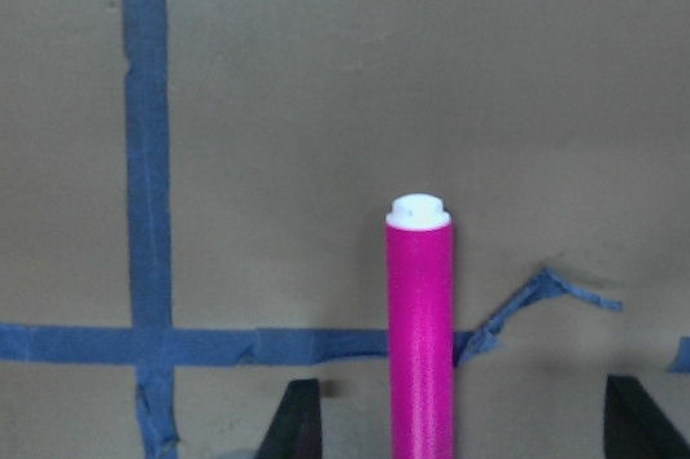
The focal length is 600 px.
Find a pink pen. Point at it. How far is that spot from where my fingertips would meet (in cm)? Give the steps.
Where the fingertips would meet: pixel (461, 408), depth ≈ 16.0 cm
Pink pen: pixel (418, 224), depth ≈ 14.1 cm
Ahead = object depth - fingertip depth = 14.1 - 16.0 = -1.9 cm
Right of the fingertips ≈ -1.1 cm
Down from the fingertips ≈ -5.0 cm
Straight-line distance = √(ahead² + right² + down²) = √((-1.9)² + (-1.1)² + (-5.0)²) = 5.5 cm
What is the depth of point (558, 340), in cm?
15.6
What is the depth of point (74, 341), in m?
0.151
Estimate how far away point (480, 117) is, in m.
0.147
